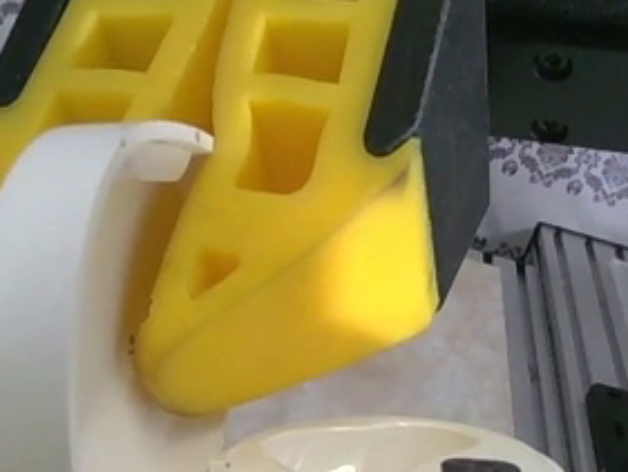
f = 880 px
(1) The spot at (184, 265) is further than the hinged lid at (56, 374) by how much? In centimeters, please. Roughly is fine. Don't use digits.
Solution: three centimetres
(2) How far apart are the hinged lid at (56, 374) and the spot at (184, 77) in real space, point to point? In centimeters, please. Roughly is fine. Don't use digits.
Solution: five centimetres
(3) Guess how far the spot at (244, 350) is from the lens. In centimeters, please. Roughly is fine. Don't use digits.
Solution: ten centimetres
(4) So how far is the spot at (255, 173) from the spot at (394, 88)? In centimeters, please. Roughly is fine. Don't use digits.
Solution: two centimetres
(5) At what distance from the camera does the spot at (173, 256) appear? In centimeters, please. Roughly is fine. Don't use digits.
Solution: ten centimetres
